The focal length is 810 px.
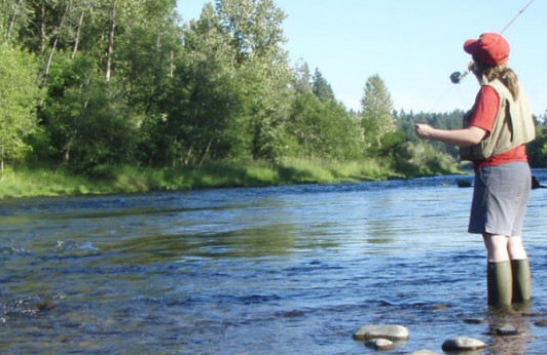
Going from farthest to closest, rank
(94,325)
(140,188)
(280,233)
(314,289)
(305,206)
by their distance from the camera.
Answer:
(140,188), (305,206), (280,233), (314,289), (94,325)

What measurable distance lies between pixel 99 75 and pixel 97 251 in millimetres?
34895

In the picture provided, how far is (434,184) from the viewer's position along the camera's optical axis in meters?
50.7

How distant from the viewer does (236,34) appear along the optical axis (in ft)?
205

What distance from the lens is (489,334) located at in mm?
5641

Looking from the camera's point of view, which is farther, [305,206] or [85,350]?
[305,206]

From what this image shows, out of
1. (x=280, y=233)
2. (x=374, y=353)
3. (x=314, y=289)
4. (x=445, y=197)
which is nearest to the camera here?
(x=374, y=353)

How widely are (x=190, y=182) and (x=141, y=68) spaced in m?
7.79

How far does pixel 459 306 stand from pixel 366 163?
69488 mm

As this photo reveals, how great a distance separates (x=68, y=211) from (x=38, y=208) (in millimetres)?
2111

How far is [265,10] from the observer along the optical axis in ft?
204

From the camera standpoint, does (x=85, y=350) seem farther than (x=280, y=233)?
No

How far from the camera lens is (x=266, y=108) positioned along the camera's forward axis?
56546mm

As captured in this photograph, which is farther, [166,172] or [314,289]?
[166,172]

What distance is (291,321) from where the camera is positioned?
649 centimetres

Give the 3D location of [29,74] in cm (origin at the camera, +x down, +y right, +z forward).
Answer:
(-475, -1122, 3714)

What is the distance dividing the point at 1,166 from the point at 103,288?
94.4ft

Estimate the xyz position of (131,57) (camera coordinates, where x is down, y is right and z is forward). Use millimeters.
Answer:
(-7097, -8436, 47812)

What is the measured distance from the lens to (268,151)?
5632 centimetres

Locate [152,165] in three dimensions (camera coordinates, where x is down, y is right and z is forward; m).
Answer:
(-0.72, -7.31, 48.98)

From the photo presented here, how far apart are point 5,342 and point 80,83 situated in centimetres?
3995

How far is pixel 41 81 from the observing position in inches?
1649

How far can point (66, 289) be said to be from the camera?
329 inches
